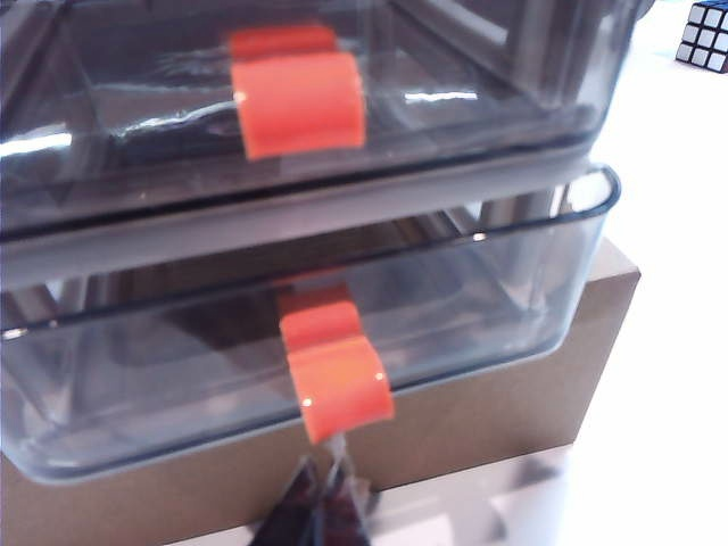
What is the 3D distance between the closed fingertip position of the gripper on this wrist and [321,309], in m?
0.034

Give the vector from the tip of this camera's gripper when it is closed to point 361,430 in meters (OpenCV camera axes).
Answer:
(0.005, 0.016, 0.085)

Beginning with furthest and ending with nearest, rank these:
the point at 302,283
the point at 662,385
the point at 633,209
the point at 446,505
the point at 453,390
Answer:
the point at 633,209, the point at 662,385, the point at 446,505, the point at 453,390, the point at 302,283

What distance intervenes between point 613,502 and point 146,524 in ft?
0.573

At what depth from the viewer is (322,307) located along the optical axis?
0.110 metres

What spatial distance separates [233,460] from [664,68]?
0.659 metres

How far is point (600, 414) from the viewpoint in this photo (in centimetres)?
23.0

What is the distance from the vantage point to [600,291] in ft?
0.536

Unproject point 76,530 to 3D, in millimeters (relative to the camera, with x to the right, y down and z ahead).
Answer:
(-103, 89, 179)

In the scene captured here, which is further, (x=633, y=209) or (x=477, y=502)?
(x=633, y=209)

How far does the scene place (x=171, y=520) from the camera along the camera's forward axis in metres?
0.188

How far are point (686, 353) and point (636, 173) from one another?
7.70 inches

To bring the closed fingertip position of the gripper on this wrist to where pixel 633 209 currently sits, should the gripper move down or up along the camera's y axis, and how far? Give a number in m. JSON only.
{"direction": "up", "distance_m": 0.083}

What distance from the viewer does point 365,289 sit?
0.122 meters

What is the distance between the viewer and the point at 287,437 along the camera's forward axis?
172mm

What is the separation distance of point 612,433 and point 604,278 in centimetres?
9.6

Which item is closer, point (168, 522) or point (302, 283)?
point (302, 283)

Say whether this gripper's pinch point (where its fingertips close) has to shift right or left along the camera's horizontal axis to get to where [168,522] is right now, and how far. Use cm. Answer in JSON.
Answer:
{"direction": "left", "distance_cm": 6.5}

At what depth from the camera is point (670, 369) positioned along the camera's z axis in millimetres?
251

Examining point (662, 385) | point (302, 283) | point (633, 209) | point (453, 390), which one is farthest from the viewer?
point (633, 209)

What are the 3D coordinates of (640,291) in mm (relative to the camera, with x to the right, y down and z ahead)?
(152, 10, 296)

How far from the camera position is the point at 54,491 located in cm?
16.2

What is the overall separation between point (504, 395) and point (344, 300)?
0.097 m

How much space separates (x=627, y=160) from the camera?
0.424 meters

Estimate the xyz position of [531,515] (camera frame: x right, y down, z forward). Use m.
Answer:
(0.060, 0.091, 0.196)

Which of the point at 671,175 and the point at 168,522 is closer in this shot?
the point at 168,522

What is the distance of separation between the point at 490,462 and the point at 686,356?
0.121 metres
